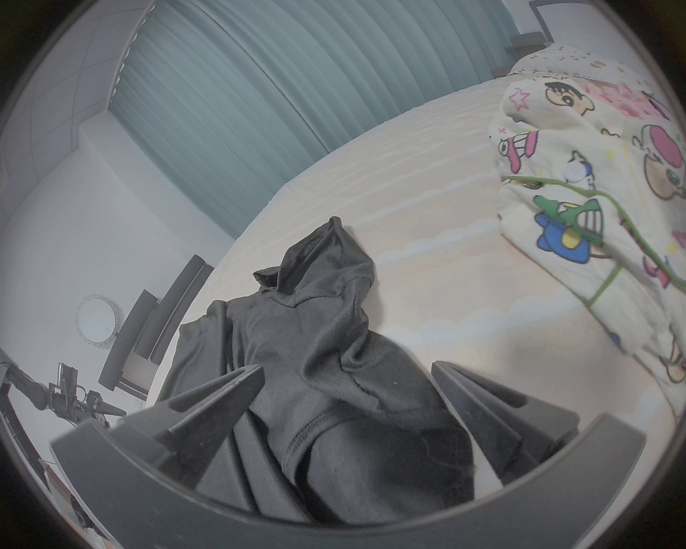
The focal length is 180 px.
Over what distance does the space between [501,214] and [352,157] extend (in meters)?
0.538

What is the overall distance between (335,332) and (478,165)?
239 mm

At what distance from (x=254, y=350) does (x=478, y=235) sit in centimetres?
23.2

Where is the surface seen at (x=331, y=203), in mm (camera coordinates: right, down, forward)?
(-21, -137, 342)

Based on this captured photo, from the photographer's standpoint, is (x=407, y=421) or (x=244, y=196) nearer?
(x=407, y=421)

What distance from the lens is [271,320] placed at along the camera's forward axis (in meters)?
0.191

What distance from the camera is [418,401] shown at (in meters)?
0.074

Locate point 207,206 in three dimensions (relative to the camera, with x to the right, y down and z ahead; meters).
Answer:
(-1.632, -0.839, 1.863)

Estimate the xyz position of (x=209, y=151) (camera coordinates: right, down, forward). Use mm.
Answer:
(-1277, -1191, 1339)

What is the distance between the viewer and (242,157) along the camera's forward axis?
1389mm

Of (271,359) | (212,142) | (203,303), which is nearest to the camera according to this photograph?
(271,359)

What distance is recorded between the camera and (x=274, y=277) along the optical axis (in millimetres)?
210

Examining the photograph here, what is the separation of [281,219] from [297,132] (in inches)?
45.63

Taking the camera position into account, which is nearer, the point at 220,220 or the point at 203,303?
the point at 203,303

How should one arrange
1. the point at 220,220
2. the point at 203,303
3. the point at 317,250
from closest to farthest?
the point at 317,250 < the point at 203,303 < the point at 220,220

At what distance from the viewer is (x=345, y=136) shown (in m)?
1.143

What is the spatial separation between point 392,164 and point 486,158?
0.171 m

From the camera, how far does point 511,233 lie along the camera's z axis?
0.311ft

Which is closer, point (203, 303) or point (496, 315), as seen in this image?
point (496, 315)

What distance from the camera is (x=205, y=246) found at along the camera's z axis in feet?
6.217

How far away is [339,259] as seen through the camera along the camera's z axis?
179mm

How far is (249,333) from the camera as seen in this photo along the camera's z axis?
0.201 metres

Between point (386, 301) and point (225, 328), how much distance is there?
0.781 feet
